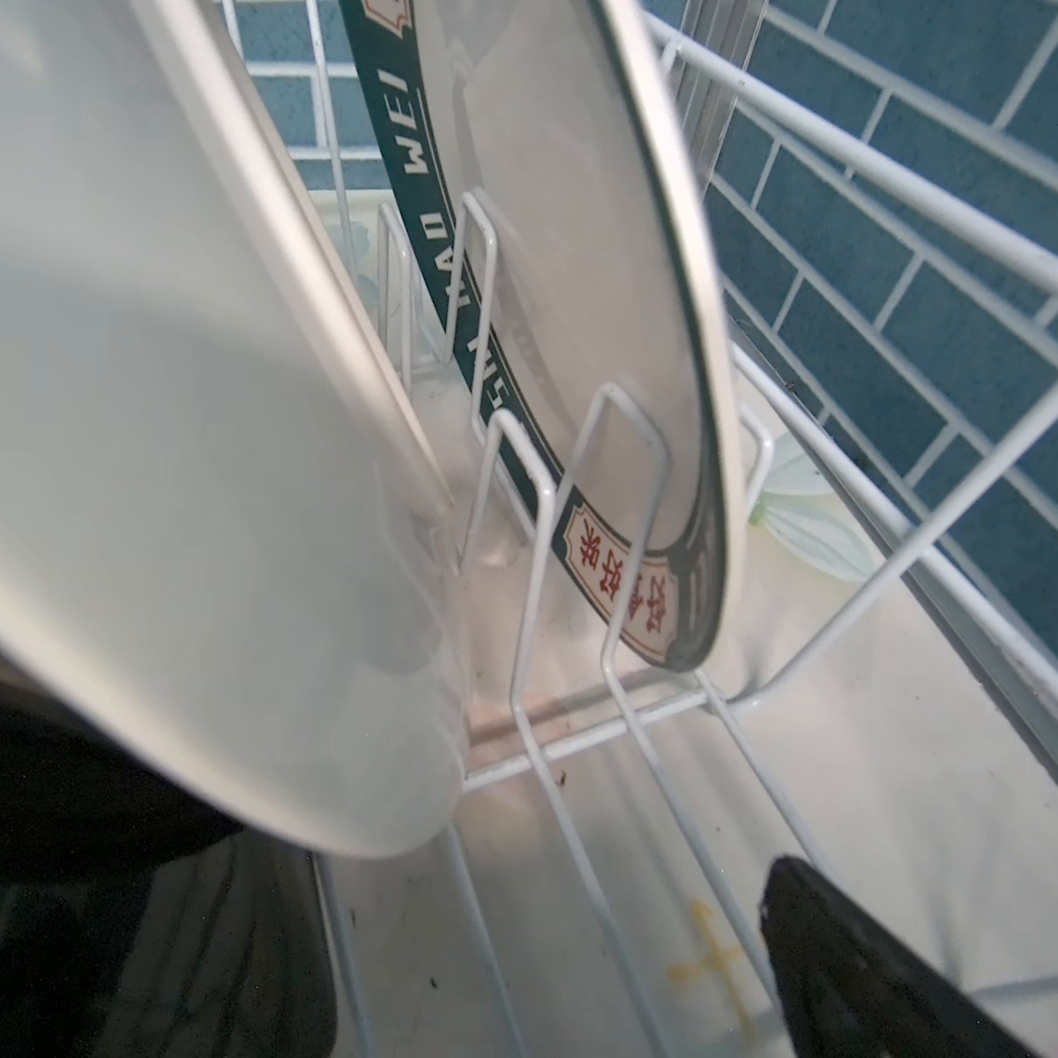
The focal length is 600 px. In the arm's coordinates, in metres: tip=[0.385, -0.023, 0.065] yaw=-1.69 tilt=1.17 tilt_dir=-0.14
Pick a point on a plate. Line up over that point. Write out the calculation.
Plate: pixel (451, 71)
Where the gripper would land: (445, 954)
Error right in the image ≈ -0.003 m
Error up in the image ≈ 0.143 m
Image right, in the arm's axes = (cos(yaw), sin(yaw)) = (cos(-1.69), sin(-1.69)) = (-0.119, -0.993)
Image up, in the arm's axes = (-sin(yaw), cos(yaw)) = (0.993, -0.119)
Move = error right × image right + error up × image up = -0.003 × (-0.119, -0.993) + 0.143 × (0.993, -0.119) = (0.142, -0.014) m
Target = tip + move = (0.385, -0.023) + (0.142, -0.014) = (0.527, -0.037) m
Distance to move = √(0.142² + (-0.014)²) = 0.143 m
Already lined up (within 0.02 m)? 0.143 ≥ 0.02, so no
